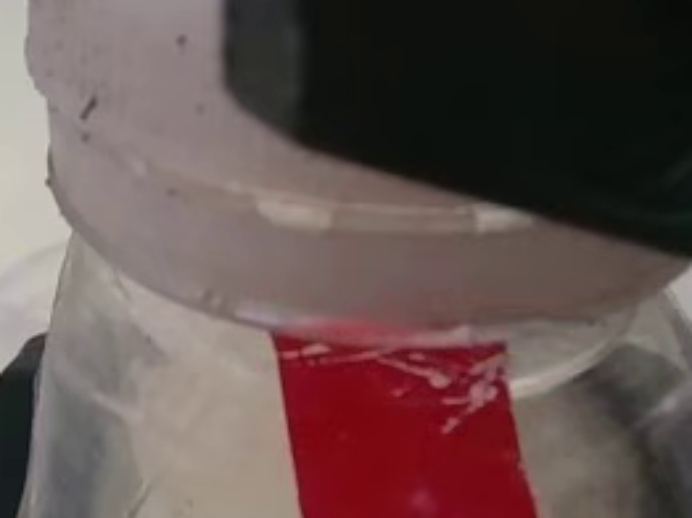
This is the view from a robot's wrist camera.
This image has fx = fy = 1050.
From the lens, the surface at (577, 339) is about 6.3 cm away.
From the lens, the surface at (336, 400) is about 5.8 cm away.
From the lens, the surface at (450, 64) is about 5.4 cm away.
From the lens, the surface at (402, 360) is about 5.8 cm away.
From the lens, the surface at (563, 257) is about 5.6 cm away.
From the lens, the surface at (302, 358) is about 5.9 cm away.
